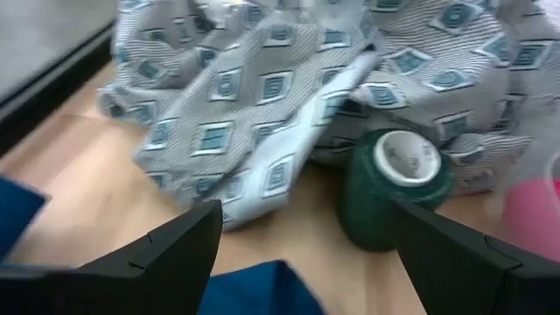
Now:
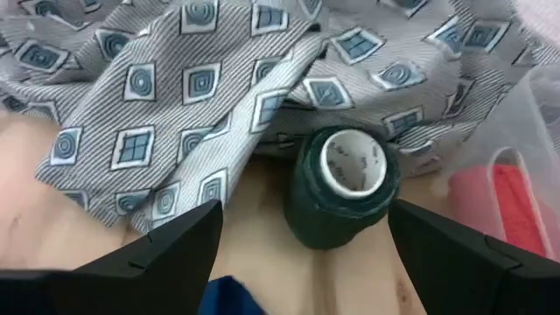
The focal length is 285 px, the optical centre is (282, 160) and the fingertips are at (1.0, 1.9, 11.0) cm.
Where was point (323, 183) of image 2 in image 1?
[379, 171]
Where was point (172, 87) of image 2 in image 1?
[251, 90]
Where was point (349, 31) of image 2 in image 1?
[401, 50]
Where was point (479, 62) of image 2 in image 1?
[528, 79]
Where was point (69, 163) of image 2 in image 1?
[160, 148]
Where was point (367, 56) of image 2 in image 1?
[416, 69]
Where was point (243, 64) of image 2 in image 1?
[311, 72]
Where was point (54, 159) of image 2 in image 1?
[149, 145]
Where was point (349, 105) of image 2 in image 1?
[403, 104]
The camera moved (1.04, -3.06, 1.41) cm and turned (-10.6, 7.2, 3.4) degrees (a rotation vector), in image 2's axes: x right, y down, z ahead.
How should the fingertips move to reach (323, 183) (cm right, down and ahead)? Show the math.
In image 1: (379, 171)
Lens distortion: small
Corrected for the turn = (379, 171) rotated by (10.6, -7.2, -3.4) degrees = (340, 114)
Parallax in y = 114 − 183 = -69 px
Pixels from centre = 114 − 160 = -46 px
Depth = (focal length × move down − pixels from centre × move ahead) / parallax = (285 × (-3.06) − (-46) × 1.41) / (-69) = (-872.1 − (-64.86)) / (-69) = -807.24 / (-69) = 11.7 cm
Right of the camera = (x − centre x) × depth / focal length = (323 − 282) × 11.7 / 285 = 1.7 cm
Down from the camera = (y − centre y) × depth / focal length = (183 − 160) × 11.7 / 285 = 0.9 cm
Offset = (right, down, depth) − fingertips = (1.7, 0.9, 11.7) − (1.0, 1.9, 11.0) = (0.7, -1.0, 0.7) cm
Is that point where the fingertips would close? maybe
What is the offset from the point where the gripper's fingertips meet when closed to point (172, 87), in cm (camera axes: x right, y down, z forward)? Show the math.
In image 1: (251, 90)
Lens distortion: small
Corrected for the turn = (251, 90) rotated by (10.6, -7.2, -3.4) degrees = (204, 32)
Parallax in y = 32 − 87 = -55 px
Pixels from centre = 32 − 160 = -128 px
Depth = (focal length × move down − pixels from centre × move ahead) / parallax = (285 × (-3.06) − (-128) × 1.41) / (-55) = (-872.1 − (-180.48)) / (-55) = -691.62 / (-55) = 12.6 cm
Right of the camera = (x − centre x) × depth / focal length = (172 − 282) × 12.6 / 285 = -4.9 cm
Down from the camera = (y − centre y) × depth / focal length = (87 − 160) × 12.6 / 285 = -3.2 cm
Offset = (right, down, depth) − fingertips = (-4.9, -3.2, 12.6) − (1.0, 1.9, 11.0) = (-5.9, -5.1, 1.6) cm
Is that point where the fingertips would close? no
